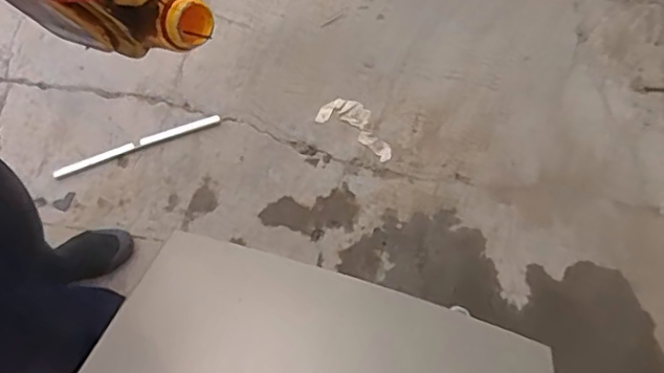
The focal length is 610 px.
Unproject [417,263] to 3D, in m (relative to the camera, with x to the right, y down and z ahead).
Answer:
(0.186, 0.169, 1.383)

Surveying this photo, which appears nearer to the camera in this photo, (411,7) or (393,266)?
(393,266)

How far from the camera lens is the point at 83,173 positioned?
4.557 ft

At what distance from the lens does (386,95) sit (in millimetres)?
1506

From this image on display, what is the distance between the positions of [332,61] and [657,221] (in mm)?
849

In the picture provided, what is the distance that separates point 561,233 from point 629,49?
1.733 ft

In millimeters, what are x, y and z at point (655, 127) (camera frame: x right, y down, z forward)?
(784, -147, 1549)

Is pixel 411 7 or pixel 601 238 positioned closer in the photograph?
pixel 601 238

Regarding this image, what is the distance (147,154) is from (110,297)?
1.295 feet

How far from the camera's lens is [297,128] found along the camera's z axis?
4.804 feet

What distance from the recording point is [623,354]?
1.373m

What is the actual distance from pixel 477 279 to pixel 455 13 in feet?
2.270

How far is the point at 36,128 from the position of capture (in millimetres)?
1422

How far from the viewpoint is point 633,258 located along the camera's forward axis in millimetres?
1442

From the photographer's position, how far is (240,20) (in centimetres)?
155.9

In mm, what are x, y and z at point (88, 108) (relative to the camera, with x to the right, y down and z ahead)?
(-599, -192, 1450)

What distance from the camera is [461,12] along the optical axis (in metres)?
1.606

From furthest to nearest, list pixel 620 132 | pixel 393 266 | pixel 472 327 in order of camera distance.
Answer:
pixel 620 132 → pixel 393 266 → pixel 472 327

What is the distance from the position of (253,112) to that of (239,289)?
65.5 cm

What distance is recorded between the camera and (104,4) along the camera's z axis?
572 mm

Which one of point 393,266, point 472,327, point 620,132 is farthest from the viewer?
point 620,132

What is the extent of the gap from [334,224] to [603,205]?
62.9 cm
